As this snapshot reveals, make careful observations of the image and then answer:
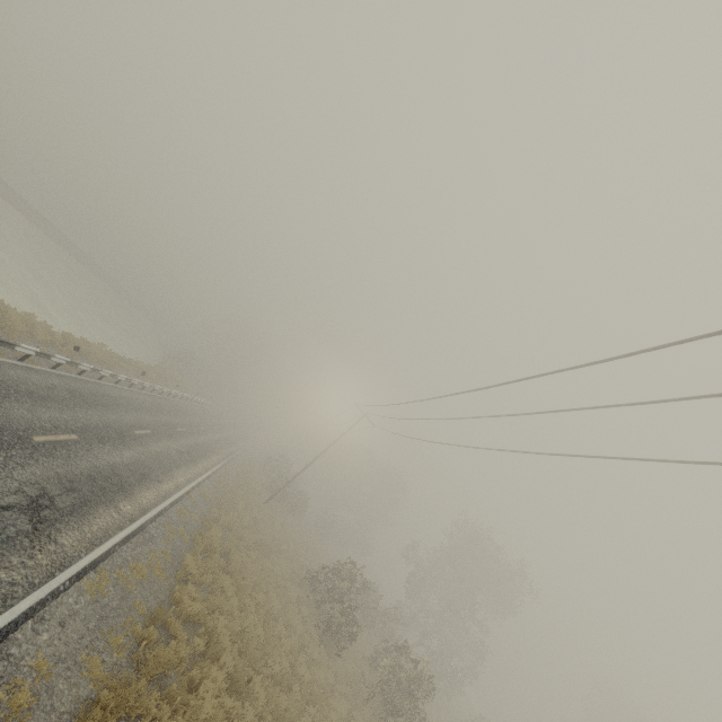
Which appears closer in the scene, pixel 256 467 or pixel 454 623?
pixel 454 623

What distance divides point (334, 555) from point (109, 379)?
31.5 meters

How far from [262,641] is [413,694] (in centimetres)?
900

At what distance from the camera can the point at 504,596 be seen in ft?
108

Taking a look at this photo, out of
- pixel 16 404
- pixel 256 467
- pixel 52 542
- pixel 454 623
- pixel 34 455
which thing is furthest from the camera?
pixel 256 467

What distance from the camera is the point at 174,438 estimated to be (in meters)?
22.3

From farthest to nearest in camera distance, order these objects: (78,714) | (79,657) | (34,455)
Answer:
(34,455), (79,657), (78,714)

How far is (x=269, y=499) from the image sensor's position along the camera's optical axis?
1234 inches

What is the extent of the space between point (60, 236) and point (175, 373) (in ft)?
87.2

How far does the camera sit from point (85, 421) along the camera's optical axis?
13.7m

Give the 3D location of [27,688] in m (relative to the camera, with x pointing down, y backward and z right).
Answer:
(5.09, -5.61, -5.18)

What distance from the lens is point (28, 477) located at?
8.84 meters

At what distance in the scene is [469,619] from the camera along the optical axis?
3234cm

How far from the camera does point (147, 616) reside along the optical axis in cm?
903

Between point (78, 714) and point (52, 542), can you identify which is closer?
point (78, 714)

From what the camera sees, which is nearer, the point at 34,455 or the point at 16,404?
the point at 34,455

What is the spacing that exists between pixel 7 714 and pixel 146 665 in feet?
8.77

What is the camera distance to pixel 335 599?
20.8 m
